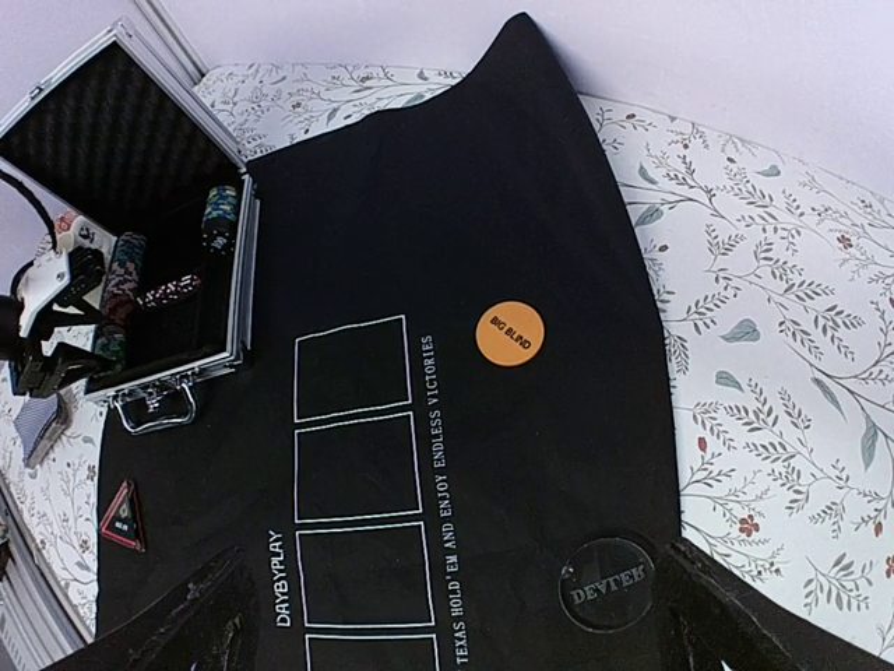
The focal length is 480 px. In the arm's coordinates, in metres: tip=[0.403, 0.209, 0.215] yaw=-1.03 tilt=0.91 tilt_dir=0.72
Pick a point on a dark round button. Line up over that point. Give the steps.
Dark round button: at (606, 576)
Where the gripper would land: (530, 555)
Gap right in the picture ~ 0.047 m
Gap up in the picture ~ -0.018 m
Picture right, in the arm's axes = (cos(yaw), sin(yaw)) = (cos(-1.03), sin(-1.03)) = (0.515, -0.857)
Picture up, in the arm's axes = (-sin(yaw), cos(yaw)) = (0.857, 0.515)
Move = gap right * picture right + gap up * picture up = 0.047 * (0.515, -0.857) + (-0.018) * (0.857, 0.515) = (0.009, -0.050) m
New position = tip + move = (0.403, 0.209) + (0.009, -0.050) = (0.412, 0.159) m
Length of the move = sqrt(0.009**2 + (-0.050)**2) = 0.051 m
Already lined up (within 0.02 m)? 0.051 >= 0.02, so no
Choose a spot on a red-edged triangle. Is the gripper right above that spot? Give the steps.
Red-edged triangle: at (122, 524)
Where the gripper would land: (530, 555)
Gap right in the picture ~ -0.360 m
Gap up in the picture ~ 0.003 m
Picture right, in the arm's axes = (cos(yaw), sin(yaw)) = (cos(-1.03), sin(-1.03)) = (0.515, -0.857)
Picture up, in the arm's axes = (-sin(yaw), cos(yaw)) = (0.857, 0.515)
Move = gap right * picture right + gap up * picture up = -0.360 * (0.515, -0.857) + 0.003 * (0.857, 0.515) = (-0.183, 0.310) m
New position = tip + move = (0.403, 0.209) + (-0.183, 0.310) = (0.220, 0.519) m
Length of the move = sqrt((-0.183)**2 + 0.310**2) = 0.360 m
Lined up (within 0.02 m)? 0.360 >= 0.02, so no
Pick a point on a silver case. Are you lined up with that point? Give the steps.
Silver case: at (178, 380)
Where the gripper would land: (530, 555)
Gap right in the picture ~ -0.280 m
Gap up in the picture ~ 0.131 m
Picture right, in the arm's axes = (cos(yaw), sin(yaw)) = (cos(-1.03), sin(-1.03)) = (0.515, -0.857)
Picture up, in the arm's axes = (-sin(yaw), cos(yaw)) = (0.857, 0.515)
Move = gap right * picture right + gap up * picture up = -0.280 * (0.515, -0.857) + 0.131 * (0.857, 0.515) = (-0.032, 0.307) m
New position = tip + move = (0.403, 0.209) + (-0.032, 0.307) = (0.371, 0.516) m
Length of the move = sqrt((-0.032)**2 + 0.307**2) = 0.309 m
Lined up (within 0.02 m)? 0.309 >= 0.02, so no
